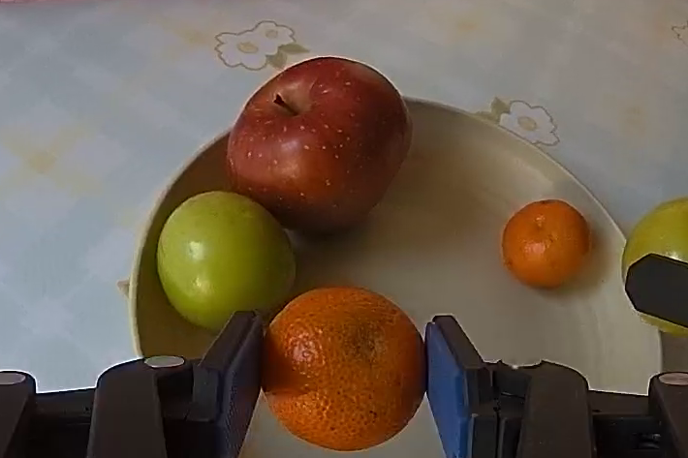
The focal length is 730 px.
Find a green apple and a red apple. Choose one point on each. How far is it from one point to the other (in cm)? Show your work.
Green apple: pixel (224, 259), depth ~ 22.5 cm
Red apple: pixel (321, 143), depth ~ 24.5 cm
Offset across the image ~ 4.8 cm
Depth offset = 24.5 - 22.5 = 2.0 cm
Straight-line distance = sqrt(offset across the image**2 + depth offset**2) = sqrt(4.8**2 + 2.0**2) = 5.2 cm
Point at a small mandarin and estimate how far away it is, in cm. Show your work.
Pixel: (546, 242)
Edge pixels: (500, 244), (591, 244)
Size in the image = 591 - 500 = 91 px
True size ~ 3.6 cm
Depth = focal length * true size / size in the image = 730 * 3.6 / 91 = 28.9 cm
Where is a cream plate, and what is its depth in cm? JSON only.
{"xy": [452, 182], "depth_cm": 30.9}
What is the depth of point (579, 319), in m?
0.275
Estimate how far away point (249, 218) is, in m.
0.232
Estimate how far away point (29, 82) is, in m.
0.315
